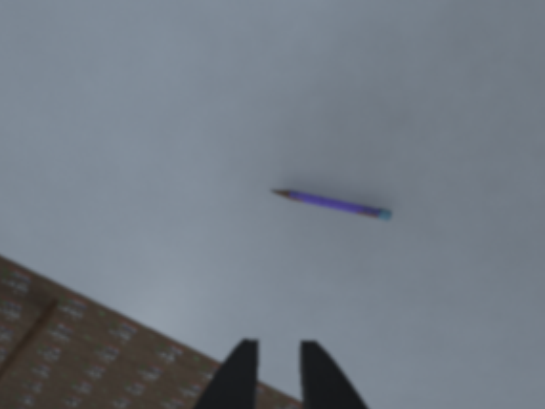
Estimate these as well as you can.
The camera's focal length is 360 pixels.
How far apart are the pencil located at (335, 203) and the spot at (165, 350) in real space, point to point in cm? Roughly is fine. Leave out the unit. 216
Between the spot at (69, 297) and the spot at (188, 350), how far is it in cm? Roughly is fine. Leave out the unit. 74
How far does the camera sit from the pencil located at (335, 203) in cm? Roughly is fine. Leave out the unit. 33
How far away does the spot at (366, 48) sit from the point where this was shot in cm? Roughly is fine. Leave out the unit. 28
